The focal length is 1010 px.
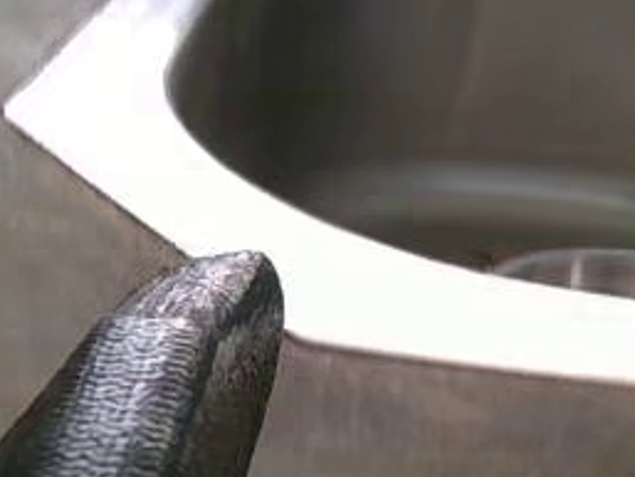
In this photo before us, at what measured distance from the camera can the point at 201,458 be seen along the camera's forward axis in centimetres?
7.2

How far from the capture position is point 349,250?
0.613 ft

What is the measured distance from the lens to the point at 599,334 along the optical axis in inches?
6.63

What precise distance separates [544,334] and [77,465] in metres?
0.115

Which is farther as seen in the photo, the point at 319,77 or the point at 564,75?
the point at 564,75

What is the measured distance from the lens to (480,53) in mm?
588

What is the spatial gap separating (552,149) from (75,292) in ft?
1.609

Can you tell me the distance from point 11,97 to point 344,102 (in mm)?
335

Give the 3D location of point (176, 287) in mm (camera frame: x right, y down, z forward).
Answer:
(-12, 4, 89)

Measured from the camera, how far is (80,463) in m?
0.065

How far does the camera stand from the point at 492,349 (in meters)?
0.162

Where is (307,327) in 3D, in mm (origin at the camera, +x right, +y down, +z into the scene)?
(-1, 14, 163)

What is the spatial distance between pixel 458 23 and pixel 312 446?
471mm

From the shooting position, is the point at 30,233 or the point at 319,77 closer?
the point at 30,233

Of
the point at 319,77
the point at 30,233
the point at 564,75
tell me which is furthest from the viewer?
the point at 564,75

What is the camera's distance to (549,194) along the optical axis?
61.9 cm

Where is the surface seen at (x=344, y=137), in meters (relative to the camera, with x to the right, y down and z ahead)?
(0.016, -0.057, 0.564)

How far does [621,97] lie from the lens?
0.605m

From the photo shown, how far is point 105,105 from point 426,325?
0.105 meters

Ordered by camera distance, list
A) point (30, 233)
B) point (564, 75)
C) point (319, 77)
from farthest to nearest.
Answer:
point (564, 75)
point (319, 77)
point (30, 233)

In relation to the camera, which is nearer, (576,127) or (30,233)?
(30,233)

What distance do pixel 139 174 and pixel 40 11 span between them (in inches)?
4.21

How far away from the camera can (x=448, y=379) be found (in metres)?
0.154
